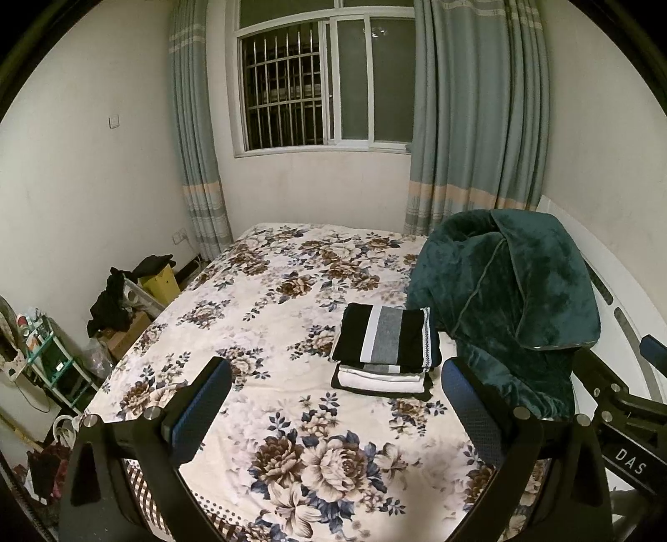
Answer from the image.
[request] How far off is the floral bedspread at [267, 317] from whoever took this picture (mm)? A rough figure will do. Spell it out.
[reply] one thousand four millimetres
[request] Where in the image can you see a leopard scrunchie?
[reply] no leopard scrunchie in view
